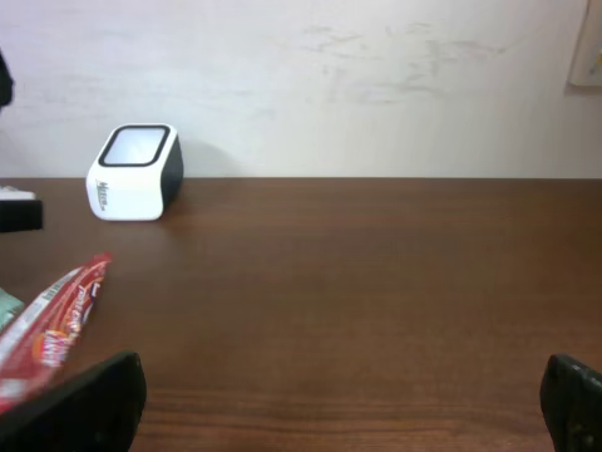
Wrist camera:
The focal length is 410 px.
Only counting the approach direction, the red snack packet is forward of the fingertip plane by 15 cm.
Horizontally, the red snack packet is offset from the gripper to the left.
